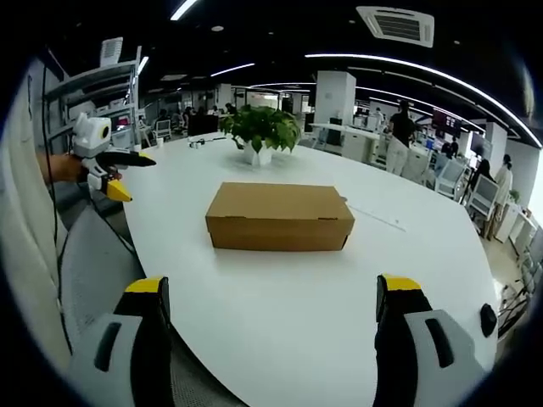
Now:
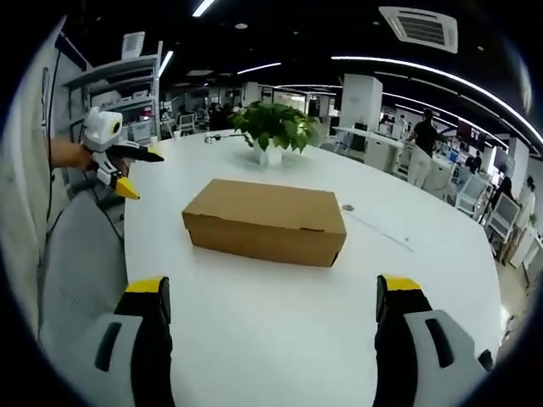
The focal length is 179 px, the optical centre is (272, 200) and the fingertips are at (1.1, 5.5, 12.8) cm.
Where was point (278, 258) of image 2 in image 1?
[295, 248]
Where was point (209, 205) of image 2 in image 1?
[227, 207]
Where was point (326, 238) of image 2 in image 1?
[337, 225]
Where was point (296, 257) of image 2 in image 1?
[311, 245]
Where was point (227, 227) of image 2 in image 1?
[249, 225]
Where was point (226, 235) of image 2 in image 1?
[249, 232]
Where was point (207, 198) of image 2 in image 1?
[223, 201]
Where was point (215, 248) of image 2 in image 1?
[235, 246]
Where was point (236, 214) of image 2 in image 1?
[255, 213]
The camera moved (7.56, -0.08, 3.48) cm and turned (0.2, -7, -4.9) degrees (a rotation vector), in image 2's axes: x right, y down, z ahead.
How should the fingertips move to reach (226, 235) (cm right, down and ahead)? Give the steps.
Same point in image 1: (249, 232)
Lens distortion: small
Corrected for the turn = (249, 232) rotated by (-0.2, 7, 4.9) degrees = (268, 231)
Disparity in x = 268 - 226 = 42 px
Pixels from centre = 268 - 272 = -4 px
Depth = (focal length * move right - pixels from centre * move ahead) / disparity = (179 * 7.56 - (-4) * 3.48) / 42 = (1353.24 - (-13.92)) / 42 = 1367.16 / 42 = 32.6 cm
Right of the camera ~ -8.8 cm
Down from the camera ~ 6.5 cm
Offset = (right, down, depth) - fingertips = (-8.8, 6.5, 32.6) - (1.1, 5.5, 12.8) = (-9.9, 1.0, 19.8) cm
Would the fingertips close on that exact spot? no
